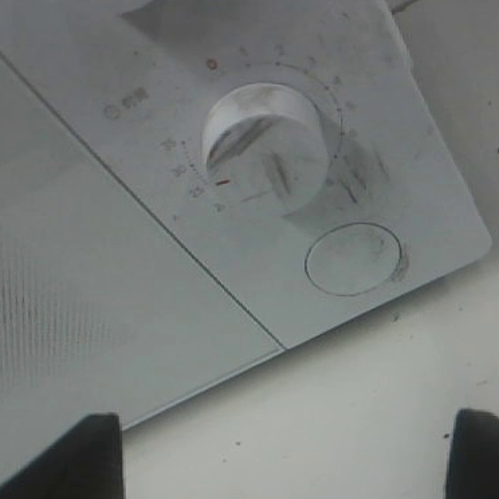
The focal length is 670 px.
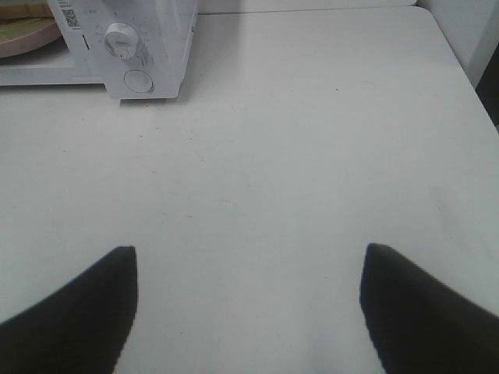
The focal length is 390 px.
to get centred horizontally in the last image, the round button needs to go right.
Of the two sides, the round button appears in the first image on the right.
